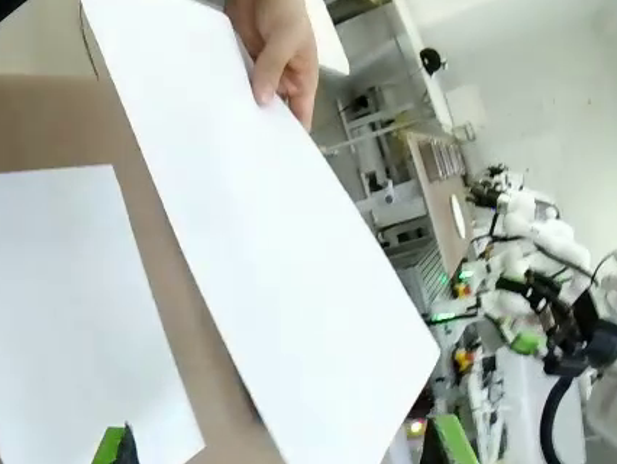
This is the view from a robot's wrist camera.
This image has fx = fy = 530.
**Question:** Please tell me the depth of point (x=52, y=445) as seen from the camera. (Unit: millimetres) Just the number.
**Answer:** 339

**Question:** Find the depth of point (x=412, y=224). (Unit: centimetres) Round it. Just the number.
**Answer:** 360

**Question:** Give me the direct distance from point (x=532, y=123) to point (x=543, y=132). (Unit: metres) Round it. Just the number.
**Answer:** 0.13

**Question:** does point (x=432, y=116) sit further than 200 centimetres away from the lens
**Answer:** yes

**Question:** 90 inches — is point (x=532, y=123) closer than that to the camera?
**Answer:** no

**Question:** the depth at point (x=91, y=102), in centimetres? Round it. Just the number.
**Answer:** 48

